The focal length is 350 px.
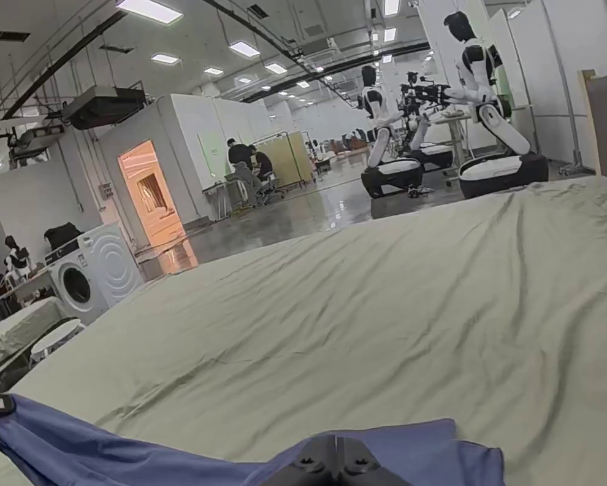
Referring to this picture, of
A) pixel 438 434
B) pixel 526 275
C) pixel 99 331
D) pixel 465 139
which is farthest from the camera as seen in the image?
pixel 465 139

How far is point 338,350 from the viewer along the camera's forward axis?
492 millimetres

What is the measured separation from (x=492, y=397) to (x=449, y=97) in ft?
8.183

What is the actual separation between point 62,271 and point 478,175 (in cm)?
357.4

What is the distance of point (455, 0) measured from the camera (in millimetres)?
4824

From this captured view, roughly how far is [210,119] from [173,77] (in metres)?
1.497

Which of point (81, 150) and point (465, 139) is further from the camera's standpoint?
point (81, 150)

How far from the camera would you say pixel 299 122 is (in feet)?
25.891

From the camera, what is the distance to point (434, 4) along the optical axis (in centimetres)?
500.7

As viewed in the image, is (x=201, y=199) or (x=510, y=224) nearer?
(x=510, y=224)

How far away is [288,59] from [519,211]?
8.232m

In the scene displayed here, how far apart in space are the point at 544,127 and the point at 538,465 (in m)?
4.322

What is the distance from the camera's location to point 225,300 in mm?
892

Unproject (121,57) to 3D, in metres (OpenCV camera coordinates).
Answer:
(-4.251, -4.445, 6.864)

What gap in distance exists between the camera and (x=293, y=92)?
25.563 feet

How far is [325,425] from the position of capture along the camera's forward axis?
35.2 centimetres

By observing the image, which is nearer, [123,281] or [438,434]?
[438,434]

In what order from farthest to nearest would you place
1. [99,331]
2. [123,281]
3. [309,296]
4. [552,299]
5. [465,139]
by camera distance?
[465,139]
[123,281]
[99,331]
[309,296]
[552,299]

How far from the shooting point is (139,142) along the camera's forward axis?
24.702ft

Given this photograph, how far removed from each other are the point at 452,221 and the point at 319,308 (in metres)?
0.510

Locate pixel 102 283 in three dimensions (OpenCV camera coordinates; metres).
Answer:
(-1.749, 0.298, 2.718)

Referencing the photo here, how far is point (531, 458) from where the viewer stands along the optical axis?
216 millimetres

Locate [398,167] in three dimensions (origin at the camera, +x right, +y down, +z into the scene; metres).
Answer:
(1.097, -0.906, 3.980)
